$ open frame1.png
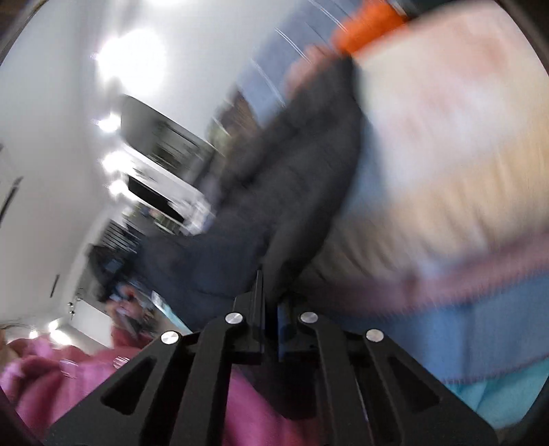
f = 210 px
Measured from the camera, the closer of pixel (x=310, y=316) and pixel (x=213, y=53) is pixel (x=310, y=316).
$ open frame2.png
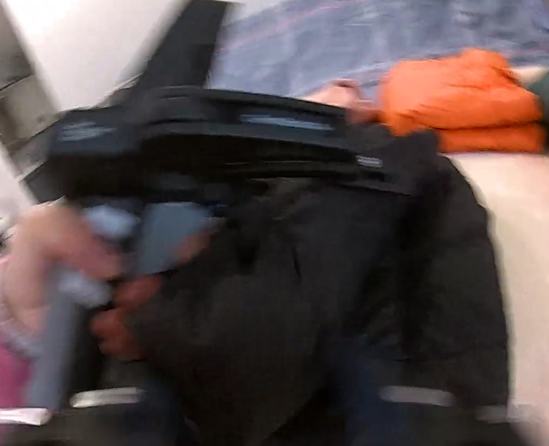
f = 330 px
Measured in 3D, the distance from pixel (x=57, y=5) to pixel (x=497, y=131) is 219 cm.
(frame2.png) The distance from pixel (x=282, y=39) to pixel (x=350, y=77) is 30 cm.
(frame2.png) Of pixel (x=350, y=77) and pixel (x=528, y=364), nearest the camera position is pixel (x=528, y=364).
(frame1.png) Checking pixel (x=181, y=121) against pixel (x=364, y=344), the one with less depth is pixel (x=364, y=344).
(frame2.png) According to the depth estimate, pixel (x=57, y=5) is 131 cm from the camera.
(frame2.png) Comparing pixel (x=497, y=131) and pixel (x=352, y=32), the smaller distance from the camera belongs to pixel (x=497, y=131).
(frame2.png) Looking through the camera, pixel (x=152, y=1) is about 123 cm away.
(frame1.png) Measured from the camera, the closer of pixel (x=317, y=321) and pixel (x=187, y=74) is pixel (x=317, y=321).
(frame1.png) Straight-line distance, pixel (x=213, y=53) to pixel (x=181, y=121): 92 cm.
